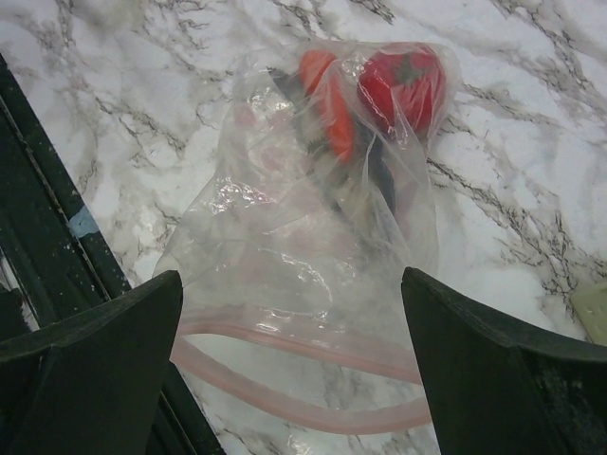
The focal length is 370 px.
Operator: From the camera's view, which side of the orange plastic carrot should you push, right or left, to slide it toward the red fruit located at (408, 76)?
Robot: left
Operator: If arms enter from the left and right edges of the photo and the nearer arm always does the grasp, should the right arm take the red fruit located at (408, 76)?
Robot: yes
